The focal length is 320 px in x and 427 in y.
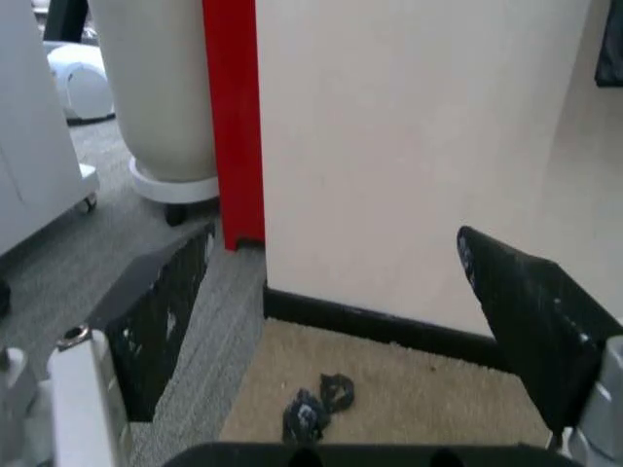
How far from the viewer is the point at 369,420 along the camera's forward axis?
0.53 meters

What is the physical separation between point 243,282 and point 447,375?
0.47 m

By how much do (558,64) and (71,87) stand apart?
1.81 metres

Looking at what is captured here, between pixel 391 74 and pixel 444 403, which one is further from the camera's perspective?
pixel 444 403

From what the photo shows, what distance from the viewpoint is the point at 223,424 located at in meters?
0.52

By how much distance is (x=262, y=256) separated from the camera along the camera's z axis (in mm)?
844

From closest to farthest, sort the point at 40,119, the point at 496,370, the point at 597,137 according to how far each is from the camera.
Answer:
the point at 597,137
the point at 496,370
the point at 40,119

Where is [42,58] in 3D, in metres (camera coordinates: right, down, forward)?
(-0.643, -0.318, 0.750)

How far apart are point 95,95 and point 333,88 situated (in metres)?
1.54

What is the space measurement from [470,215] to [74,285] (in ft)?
2.78

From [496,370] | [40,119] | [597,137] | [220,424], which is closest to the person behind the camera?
[597,137]

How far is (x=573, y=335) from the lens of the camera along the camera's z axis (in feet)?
0.24

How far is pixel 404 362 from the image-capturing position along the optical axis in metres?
0.60

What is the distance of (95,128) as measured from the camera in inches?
59.48

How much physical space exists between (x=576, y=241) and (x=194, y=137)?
2.655 ft

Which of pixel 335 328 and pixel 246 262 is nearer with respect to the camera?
pixel 335 328

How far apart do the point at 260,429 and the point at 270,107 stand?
39.5 centimetres

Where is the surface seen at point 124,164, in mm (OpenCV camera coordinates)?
(-732, -208, 1232)

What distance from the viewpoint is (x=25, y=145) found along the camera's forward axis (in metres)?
0.71

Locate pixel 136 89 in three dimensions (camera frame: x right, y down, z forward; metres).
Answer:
(-0.426, -0.270, 0.769)

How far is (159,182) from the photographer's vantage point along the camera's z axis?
0.88 metres

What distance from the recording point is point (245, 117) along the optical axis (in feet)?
2.25

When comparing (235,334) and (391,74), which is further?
(235,334)
